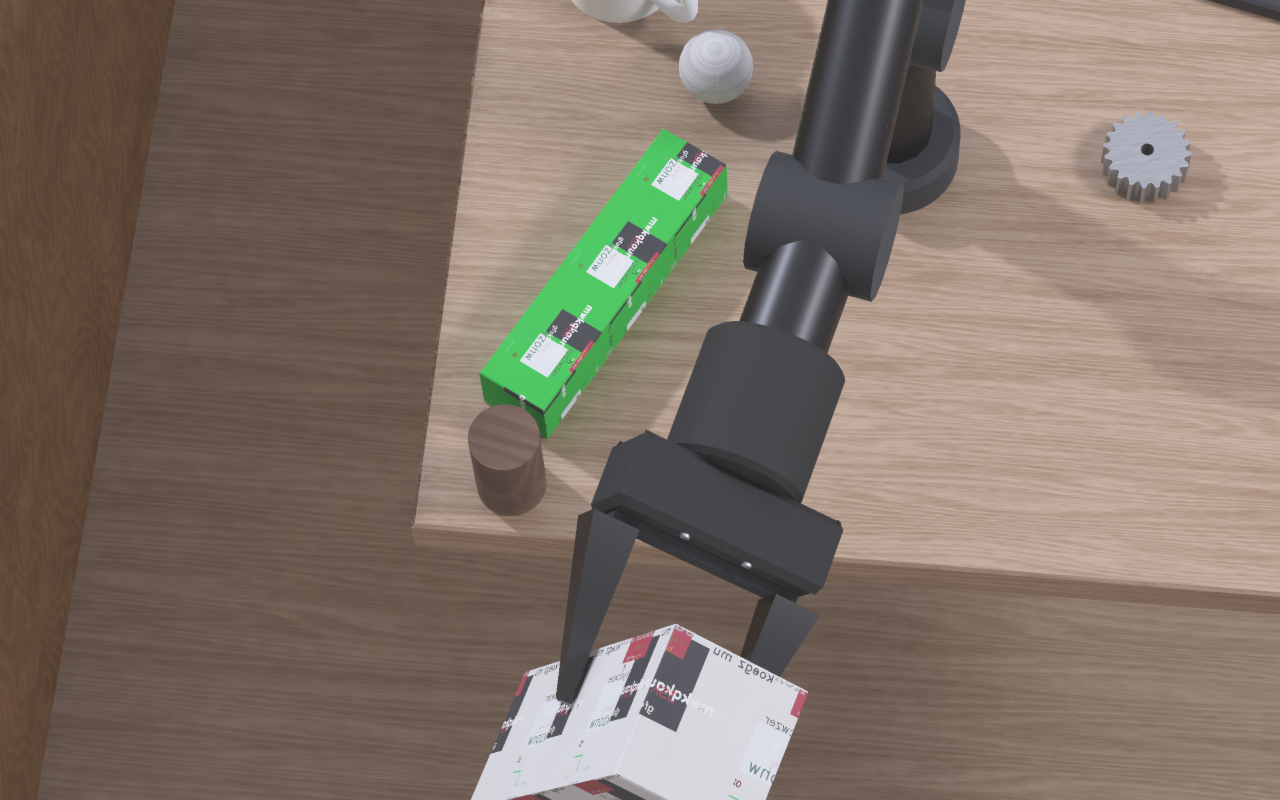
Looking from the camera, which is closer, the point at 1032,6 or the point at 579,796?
the point at 579,796

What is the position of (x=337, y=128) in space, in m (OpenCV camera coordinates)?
(-0.242, -0.217, 3.069)

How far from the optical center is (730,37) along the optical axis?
7.217 ft

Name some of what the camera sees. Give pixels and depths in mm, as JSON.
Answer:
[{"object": "cylinder", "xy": [507, 459], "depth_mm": 2068}, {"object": "gear", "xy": [1146, 157], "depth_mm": 2179}]

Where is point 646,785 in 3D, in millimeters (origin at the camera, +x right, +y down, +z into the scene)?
(3, 171, 1699)

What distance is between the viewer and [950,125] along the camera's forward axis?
85.62 inches

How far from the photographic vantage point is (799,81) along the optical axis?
2.230 m

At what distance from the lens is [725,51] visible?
86.30 inches

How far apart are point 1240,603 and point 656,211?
0.390m

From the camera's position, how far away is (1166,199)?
7.183 feet

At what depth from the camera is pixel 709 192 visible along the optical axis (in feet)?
7.105

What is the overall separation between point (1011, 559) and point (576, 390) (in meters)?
0.259

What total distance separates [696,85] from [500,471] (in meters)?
0.277

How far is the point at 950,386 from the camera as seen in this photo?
214.6 cm

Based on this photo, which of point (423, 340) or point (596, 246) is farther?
point (423, 340)

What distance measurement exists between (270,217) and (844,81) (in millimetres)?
1227

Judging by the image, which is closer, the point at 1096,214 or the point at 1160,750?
the point at 1096,214

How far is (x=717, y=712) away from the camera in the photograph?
1718 millimetres
